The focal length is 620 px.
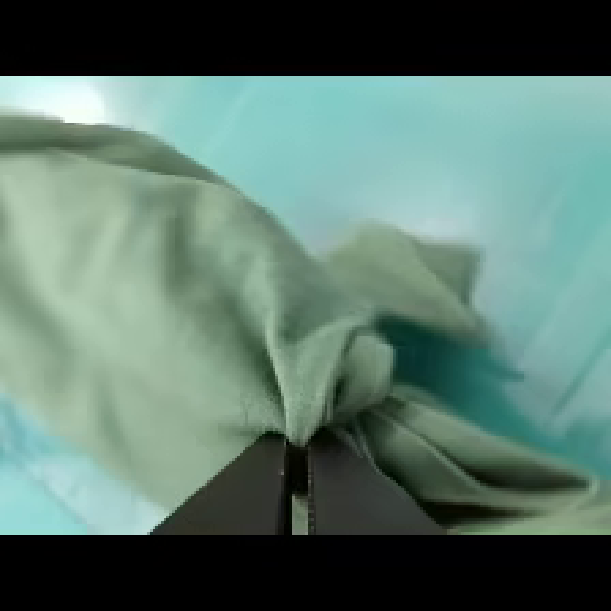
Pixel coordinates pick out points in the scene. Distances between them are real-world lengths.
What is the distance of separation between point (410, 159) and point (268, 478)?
1.303ft

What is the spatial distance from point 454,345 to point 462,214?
0.10 m

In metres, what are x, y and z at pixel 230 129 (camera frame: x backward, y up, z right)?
(-0.547, 0.184, -0.030)

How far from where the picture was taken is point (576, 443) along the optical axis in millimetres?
396

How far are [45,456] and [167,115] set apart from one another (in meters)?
0.34

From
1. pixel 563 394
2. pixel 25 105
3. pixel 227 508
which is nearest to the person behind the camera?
pixel 227 508

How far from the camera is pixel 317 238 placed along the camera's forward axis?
0.49m

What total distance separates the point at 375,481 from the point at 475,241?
356 mm

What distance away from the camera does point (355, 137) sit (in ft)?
1.62

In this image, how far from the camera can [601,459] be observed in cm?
39.0

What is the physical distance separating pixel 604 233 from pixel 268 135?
0.27 meters

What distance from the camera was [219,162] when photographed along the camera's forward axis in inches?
21.34

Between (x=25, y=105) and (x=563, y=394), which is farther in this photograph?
(x=25, y=105)

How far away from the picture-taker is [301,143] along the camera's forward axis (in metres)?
0.51

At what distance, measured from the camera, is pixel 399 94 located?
48.9cm

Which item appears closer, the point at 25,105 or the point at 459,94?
the point at 459,94

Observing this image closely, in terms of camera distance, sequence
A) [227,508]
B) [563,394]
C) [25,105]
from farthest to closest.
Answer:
[25,105], [563,394], [227,508]

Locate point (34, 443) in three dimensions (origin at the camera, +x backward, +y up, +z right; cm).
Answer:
(-59.4, -9.9, -21.9)

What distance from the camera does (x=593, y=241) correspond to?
413 mm

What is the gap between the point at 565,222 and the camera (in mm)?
422

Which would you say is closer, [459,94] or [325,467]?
[325,467]

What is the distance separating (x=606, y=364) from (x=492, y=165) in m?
0.16

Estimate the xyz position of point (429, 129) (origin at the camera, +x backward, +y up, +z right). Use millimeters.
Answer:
(-472, 159, 124)
